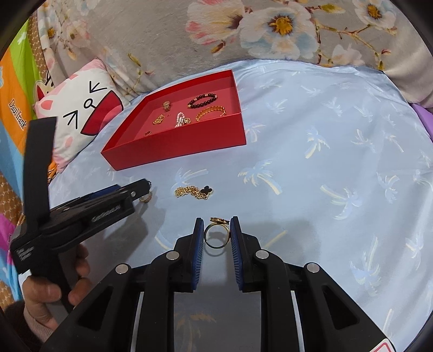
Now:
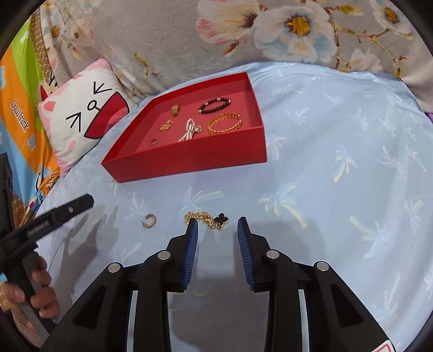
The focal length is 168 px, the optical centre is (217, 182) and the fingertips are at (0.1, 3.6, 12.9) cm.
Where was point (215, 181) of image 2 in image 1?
[202, 161]
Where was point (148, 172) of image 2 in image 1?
[143, 158]
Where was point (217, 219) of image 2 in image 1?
[203, 191]
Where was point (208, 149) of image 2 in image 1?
[195, 134]
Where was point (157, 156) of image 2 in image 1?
[151, 142]
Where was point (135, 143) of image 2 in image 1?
[131, 135]
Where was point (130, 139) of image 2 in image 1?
[126, 132]
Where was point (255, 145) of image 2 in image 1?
[236, 131]
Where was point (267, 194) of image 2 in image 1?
[245, 169]
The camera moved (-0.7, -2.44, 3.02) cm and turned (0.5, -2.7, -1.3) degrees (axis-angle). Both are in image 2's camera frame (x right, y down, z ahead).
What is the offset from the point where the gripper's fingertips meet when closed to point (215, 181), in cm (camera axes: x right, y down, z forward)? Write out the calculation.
Match in image 1: (202, 161)
Lens distortion: small
With the camera's turn undone = (202, 161) rotated by (-0.5, 2.7, 1.3) degrees = (210, 162)
Shift in y = 162 − 181 = -19 px
Pixels from centre = 162 − 182 = -20 px
Depth = (focal length × move down − pixels from centre × move ahead) ÷ shift = (168 × (-2.44) − (-20) × 3.02) ÷ (-19) = (-409.92 − (-60.4)) ÷ (-19) = -349.52 ÷ (-19) = 18.4 cm
Right of the camera = (x − centre x) × depth ÷ focal length = (215 − 217) × 18.4 ÷ 168 = -0.2 cm
Down from the camera = (y − centre y) × depth ÷ focal length = (181 − 182) × 18.4 ÷ 168 = -0.1 cm
Offset = (right, down, depth) − fingertips = (-0.2, -0.1, 18.4) − (0.1, 3.6, 12.9) = (-0.3, -3.7, 5.5) cm
Between the fingers? no
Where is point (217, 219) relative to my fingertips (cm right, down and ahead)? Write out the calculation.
Match in image 1: (203, 191)
Lens distortion: small
With the camera's turn undone = (203, 191) rotated by (-0.5, 2.7, 1.3) degrees = (211, 192)
Shift in y = 192 − 219 = -27 px
Pixels from centre = 192 − 182 = 10 px
Depth = (focal length × move down − pixels from centre × move ahead) ÷ shift = (168 × (-2.44) − 10 × 3.02) ÷ (-27) = (-409.92 − 30.2) ÷ (-27) = -440.12 ÷ (-27) = 16.3 cm
Right of the camera = (x − centre x) × depth ÷ focal length = (217 − 217) × 16.3 ÷ 168 = 0.0 cm
Down from the camera = (y − centre y) × depth ÷ focal length = (219 − 182) × 16.3 ÷ 168 = 3.6 cm
Offset = (right, down, depth) − fingertips = (0.0, 3.6, 16.3) − (0.1, 3.6, 12.9) = (-0.1, 0.0, 3.4) cm
Between the fingers? no
